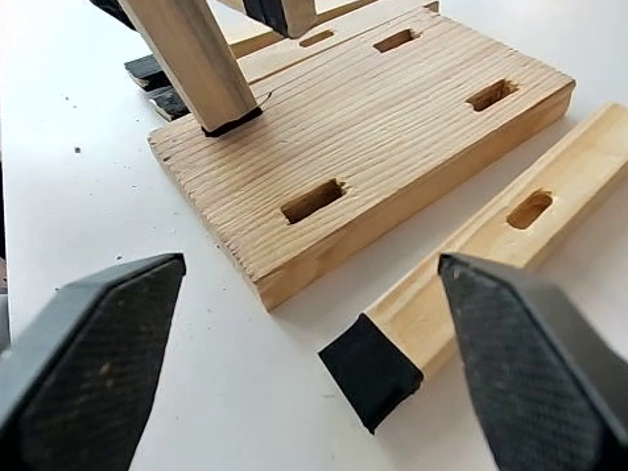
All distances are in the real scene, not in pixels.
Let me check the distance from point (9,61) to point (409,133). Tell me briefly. About 36.7 cm.
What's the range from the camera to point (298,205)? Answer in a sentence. I'd estimate 19.6 cm.
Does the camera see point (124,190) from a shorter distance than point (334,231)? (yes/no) no
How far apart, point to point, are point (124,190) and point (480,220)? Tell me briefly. About 20.3 cm.
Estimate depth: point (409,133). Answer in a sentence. It's 21.0 cm away.
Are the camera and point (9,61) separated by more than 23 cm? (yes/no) yes
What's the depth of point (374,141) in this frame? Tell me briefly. Depth: 21.0 cm.
